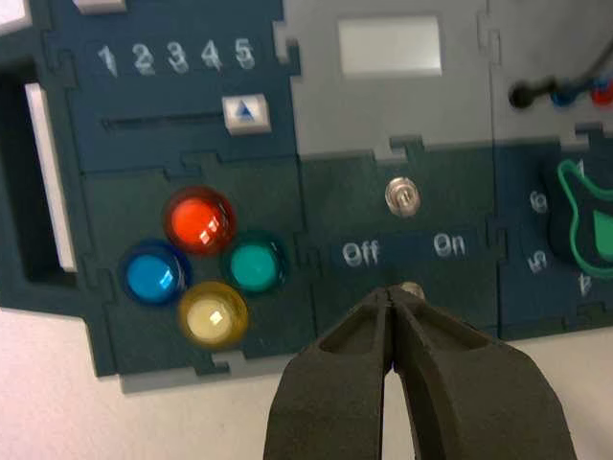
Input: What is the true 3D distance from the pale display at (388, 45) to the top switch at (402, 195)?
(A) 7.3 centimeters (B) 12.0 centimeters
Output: A
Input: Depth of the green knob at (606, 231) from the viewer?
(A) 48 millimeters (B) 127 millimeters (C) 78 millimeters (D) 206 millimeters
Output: D
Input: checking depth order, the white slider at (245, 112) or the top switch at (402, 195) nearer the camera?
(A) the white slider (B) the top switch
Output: A
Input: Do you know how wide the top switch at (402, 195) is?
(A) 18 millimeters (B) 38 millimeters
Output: A
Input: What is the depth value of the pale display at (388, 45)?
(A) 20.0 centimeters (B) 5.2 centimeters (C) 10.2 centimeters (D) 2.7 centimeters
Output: A
